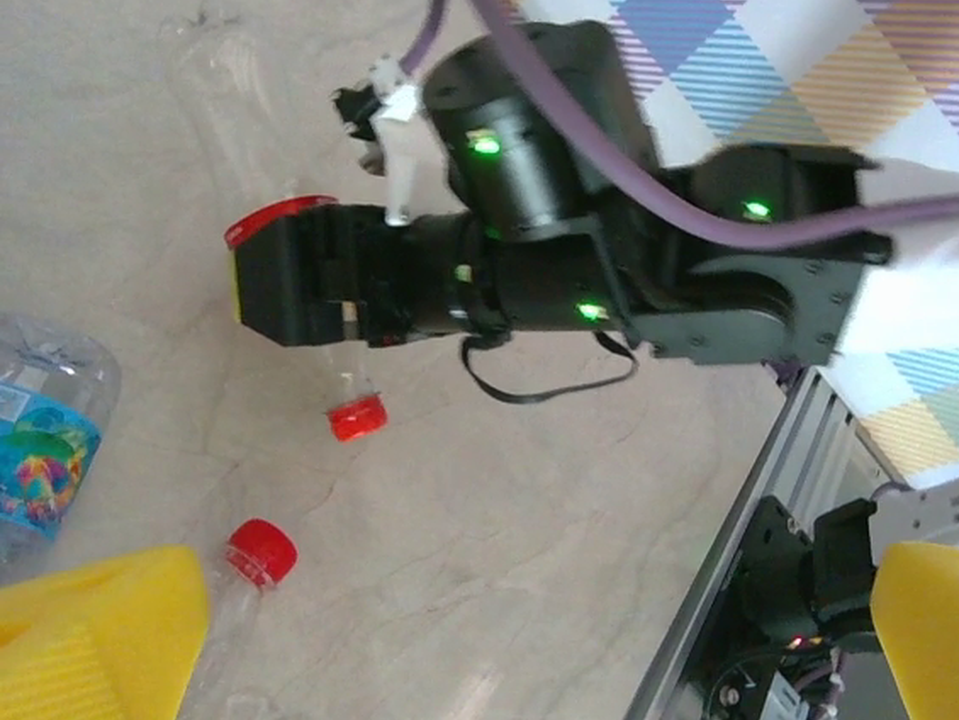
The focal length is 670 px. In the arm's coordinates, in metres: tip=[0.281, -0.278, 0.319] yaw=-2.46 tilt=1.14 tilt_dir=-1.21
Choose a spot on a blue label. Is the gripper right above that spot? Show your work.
Blue label: pixel (51, 444)
Spot straight below the gripper: (162, 710)
Gap right in the picture ≈ -0.076 m
Gap up in the picture ≈ 0.086 m
Picture right, in the arm's axes = (cos(yaw), sin(yaw)) = (cos(-2.46), sin(-2.46)) = (-0.777, -0.630)
Picture up, in the arm's axes = (-sin(yaw), cos(yaw)) = (0.630, -0.777)
Move = gap right × picture right + gap up × picture up = -0.076 × (-0.777, -0.630) + 0.086 × (0.630, -0.777) = (0.113, -0.019) m
Goal = tip + move = (0.281, -0.278) + (0.113, -0.019) = (0.394, -0.297) m
Distance to move = √(0.113² + (-0.019)²) = 0.115 m
Lined up (within 0.02 m)? 0.115 ≥ 0.02, so no
